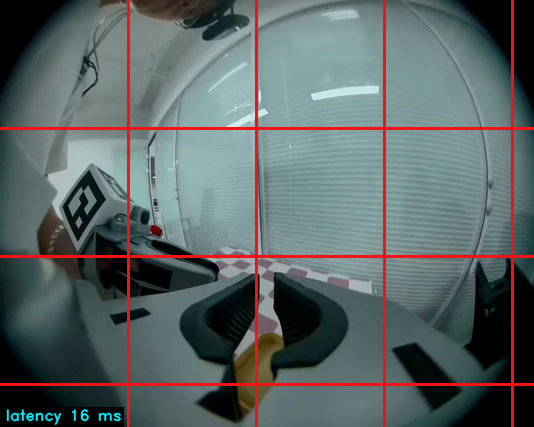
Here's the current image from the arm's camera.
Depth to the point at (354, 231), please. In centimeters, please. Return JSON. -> {"answer_cm": 44.2}
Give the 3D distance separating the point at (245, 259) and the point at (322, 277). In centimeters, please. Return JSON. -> {"answer_cm": 39.8}
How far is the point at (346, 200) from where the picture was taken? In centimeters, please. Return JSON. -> {"answer_cm": 44.3}
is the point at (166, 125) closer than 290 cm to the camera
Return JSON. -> {"answer": true}
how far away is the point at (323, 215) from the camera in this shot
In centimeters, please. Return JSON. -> {"answer_cm": 50.4}
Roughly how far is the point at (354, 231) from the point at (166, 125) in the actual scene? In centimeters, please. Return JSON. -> {"answer_cm": 223.9}
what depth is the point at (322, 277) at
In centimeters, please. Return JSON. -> {"answer_cm": 46.6}
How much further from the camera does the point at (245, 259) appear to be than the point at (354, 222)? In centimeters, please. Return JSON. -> {"answer_cm": 21.3}
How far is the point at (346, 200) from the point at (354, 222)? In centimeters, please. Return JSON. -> {"answer_cm": 9.1}
